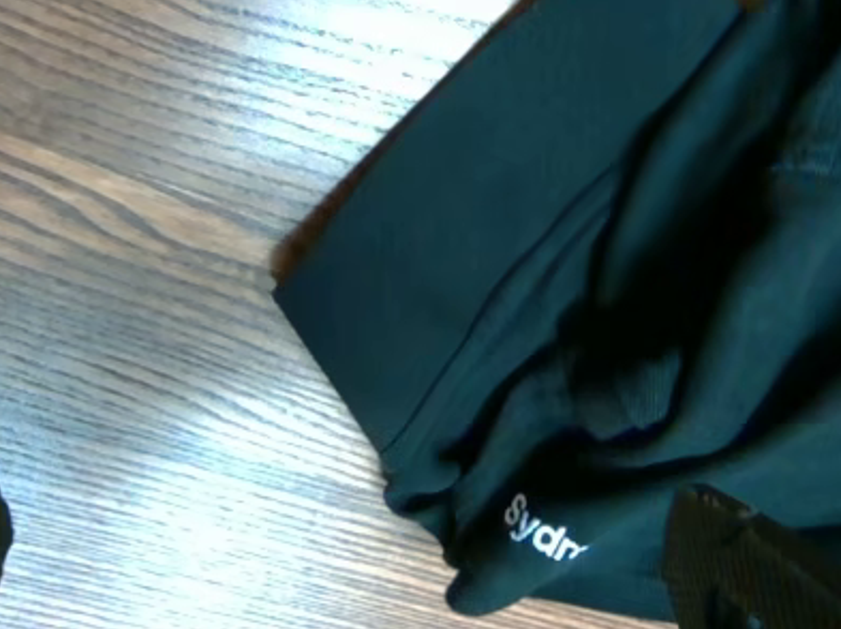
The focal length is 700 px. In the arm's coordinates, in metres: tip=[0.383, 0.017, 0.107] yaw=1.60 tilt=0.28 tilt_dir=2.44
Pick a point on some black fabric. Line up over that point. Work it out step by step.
Black fabric: at (651, 285)
Where the gripper would land: (261, 281)
Offset right in the image ≈ 0.112 m
Offset up in the image ≈ 0.001 m
Image right, in the arm's axes = (cos(yaw), sin(yaw)) = (cos(1.60), sin(1.60)) = (-0.029, 1.000)
Image up, in the arm's axes = (-sin(yaw), cos(yaw)) = (-1.000, -0.029)
Move = offset right × image right + offset up × image up = 0.112 × (-0.029, 1.000) + 0.001 × (-1.000, -0.029) = (-0.004, 0.112) m
Goal = tip + move = (0.383, 0.017) + (-0.004, 0.112) = (0.379, 0.129) m
Length of the move = √((-0.004)² + 0.112²) = 0.112 m
Already lined up (within 0.02 m)? 0.112 ≥ 0.02, so no
